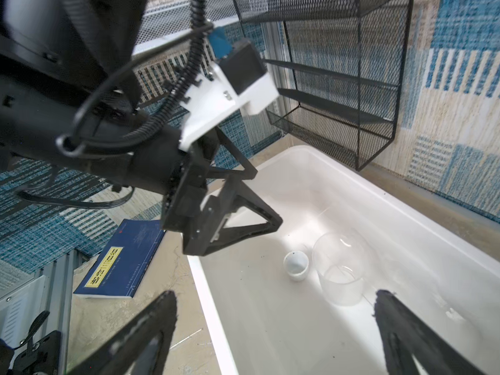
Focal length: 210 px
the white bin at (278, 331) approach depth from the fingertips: 138 millimetres.
